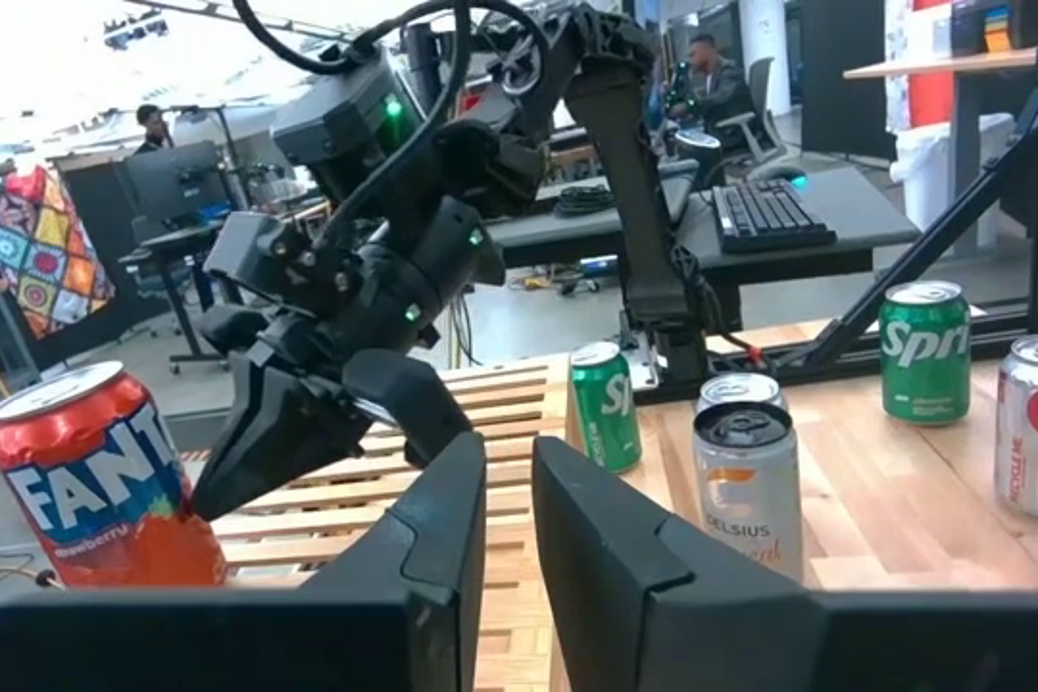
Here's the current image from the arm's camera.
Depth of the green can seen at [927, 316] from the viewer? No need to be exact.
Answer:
53cm
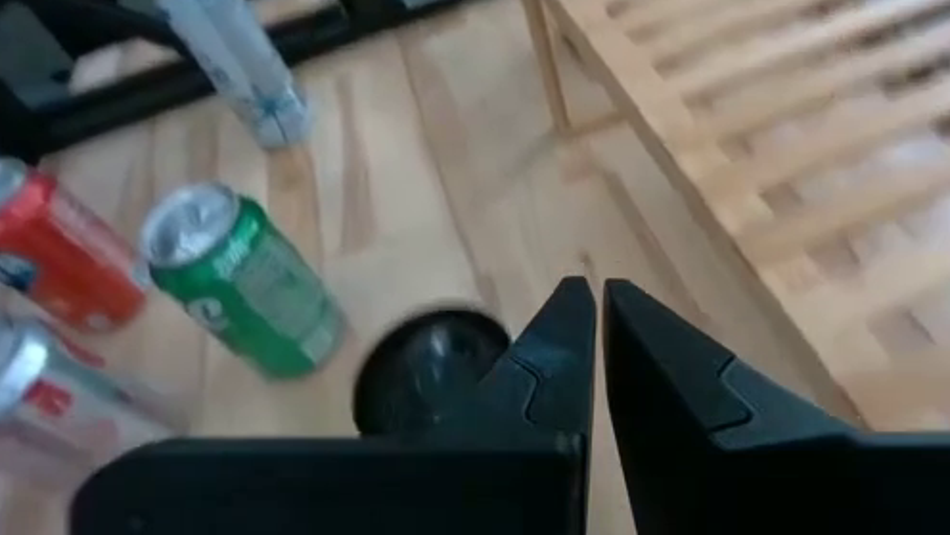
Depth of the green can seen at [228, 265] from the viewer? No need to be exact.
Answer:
31cm
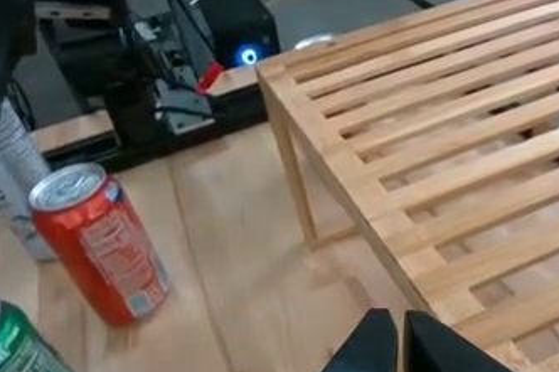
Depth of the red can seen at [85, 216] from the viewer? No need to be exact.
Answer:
38cm
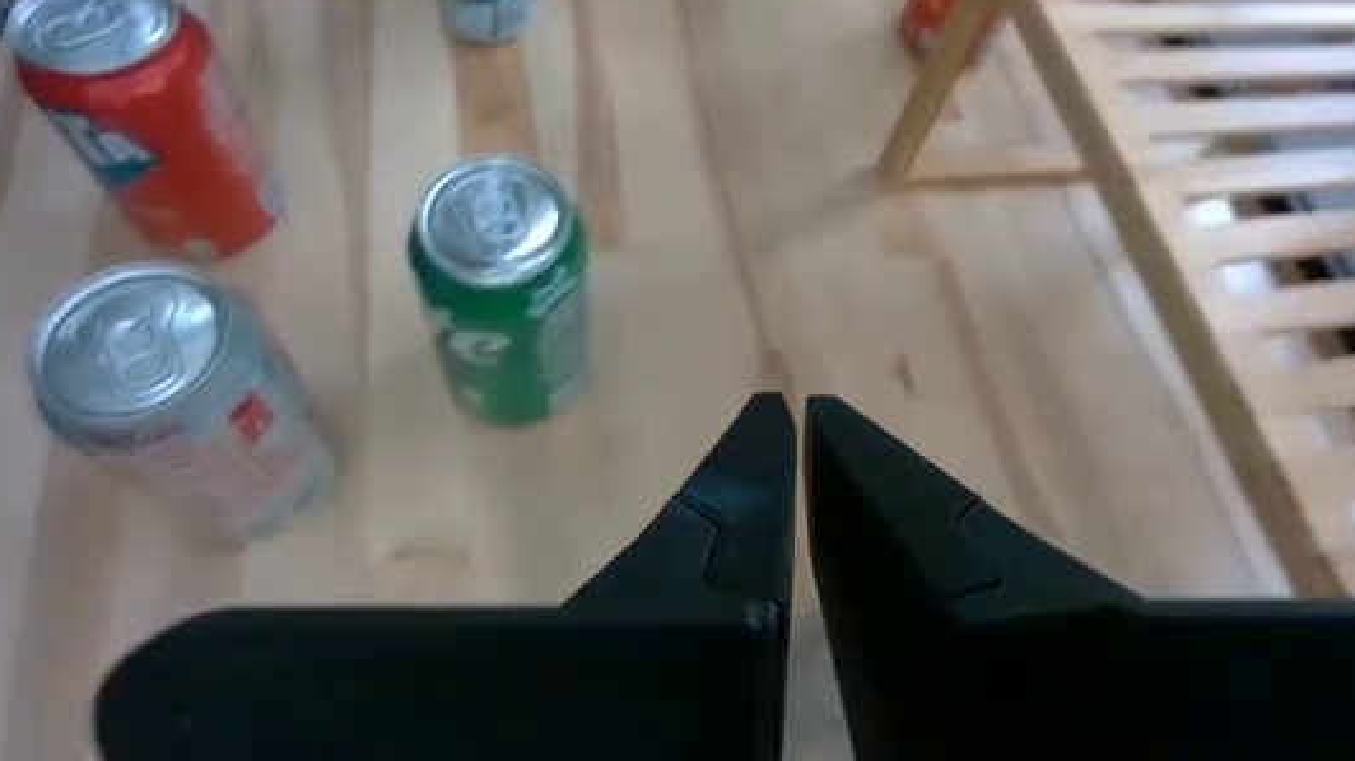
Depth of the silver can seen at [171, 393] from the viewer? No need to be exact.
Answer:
25cm
